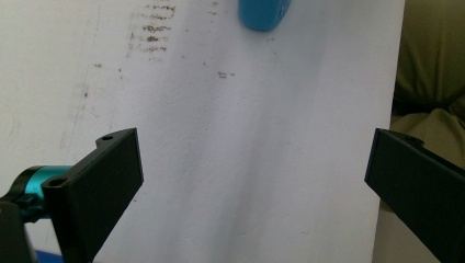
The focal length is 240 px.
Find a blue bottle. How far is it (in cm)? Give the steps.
Pixel: (262, 13)
Edge pixels: (239, 15), (283, 15)
Span in pixels = 283 − 239 = 44 px
Real span ≈ 4.0 cm
Distance from the camera = focal length × real span ÷ span in pixels = 240 × 4.0 ÷ 44 = 21.8 cm
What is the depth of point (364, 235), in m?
0.211
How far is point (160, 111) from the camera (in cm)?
23.0
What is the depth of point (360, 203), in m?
0.214
